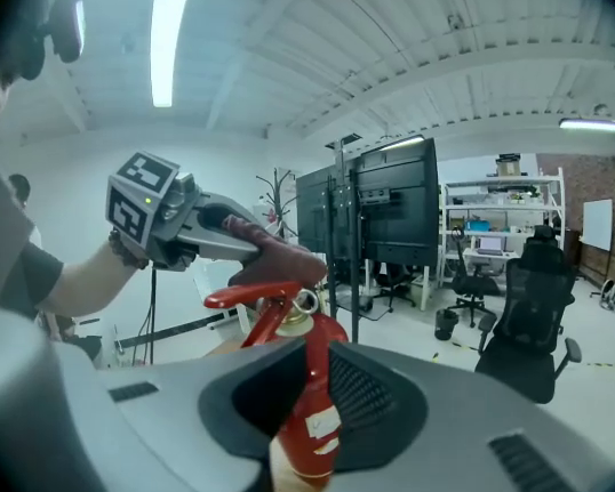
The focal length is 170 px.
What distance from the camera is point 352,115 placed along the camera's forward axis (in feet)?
7.252

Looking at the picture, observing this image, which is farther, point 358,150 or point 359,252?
point 358,150

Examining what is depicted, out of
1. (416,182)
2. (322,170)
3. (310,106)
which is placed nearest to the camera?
(416,182)

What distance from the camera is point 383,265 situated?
6.990 feet

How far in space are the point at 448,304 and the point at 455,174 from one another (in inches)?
100.78

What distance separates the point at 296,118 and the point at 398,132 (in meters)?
1.917

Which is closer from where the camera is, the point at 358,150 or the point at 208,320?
the point at 208,320

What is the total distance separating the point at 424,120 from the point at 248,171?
298.5 cm

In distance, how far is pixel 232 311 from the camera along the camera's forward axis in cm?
225.9

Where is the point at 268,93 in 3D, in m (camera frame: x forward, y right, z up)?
(1.716, -0.511, 1.894)

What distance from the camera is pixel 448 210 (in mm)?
2391

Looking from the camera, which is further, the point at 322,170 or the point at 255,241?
the point at 322,170

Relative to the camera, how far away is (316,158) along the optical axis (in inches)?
117.04

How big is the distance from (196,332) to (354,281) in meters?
2.194

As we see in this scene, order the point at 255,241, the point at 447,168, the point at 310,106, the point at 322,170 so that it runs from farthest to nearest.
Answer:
the point at 447,168 → the point at 310,106 → the point at 322,170 → the point at 255,241

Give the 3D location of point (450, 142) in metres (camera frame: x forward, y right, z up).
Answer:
(2.294, 2.595, 1.944)

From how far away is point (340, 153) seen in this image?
1.035 m

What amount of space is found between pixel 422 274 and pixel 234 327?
10.020 feet

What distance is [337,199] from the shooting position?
1118mm

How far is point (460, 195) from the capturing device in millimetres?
2435

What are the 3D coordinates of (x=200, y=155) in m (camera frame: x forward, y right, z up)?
(1.964, -1.428, 1.200)

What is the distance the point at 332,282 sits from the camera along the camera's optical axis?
3.928 ft

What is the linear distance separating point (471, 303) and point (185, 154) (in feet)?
13.515
